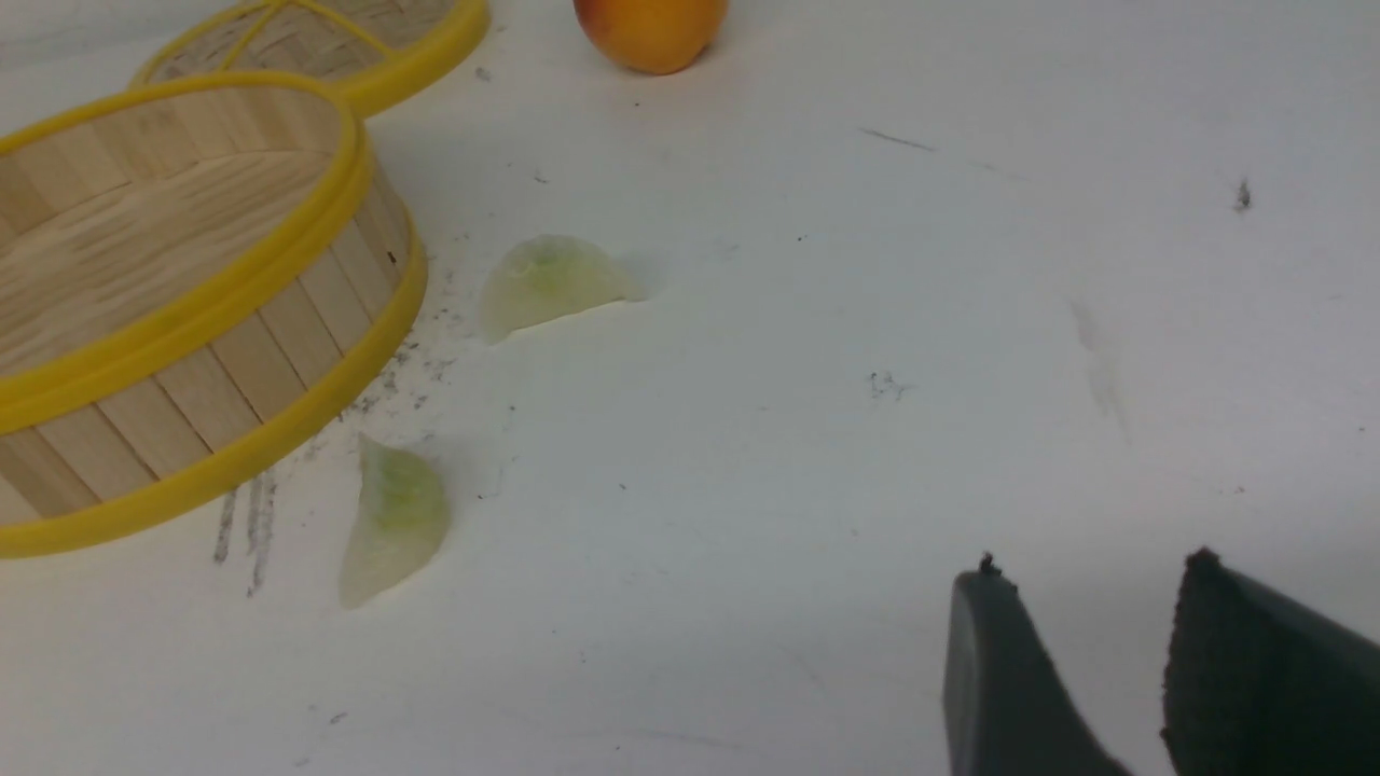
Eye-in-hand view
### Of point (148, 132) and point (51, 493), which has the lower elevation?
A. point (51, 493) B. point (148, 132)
A. point (51, 493)

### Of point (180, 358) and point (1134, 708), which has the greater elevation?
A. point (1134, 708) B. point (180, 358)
B. point (180, 358)

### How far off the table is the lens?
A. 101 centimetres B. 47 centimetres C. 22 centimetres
C. 22 centimetres

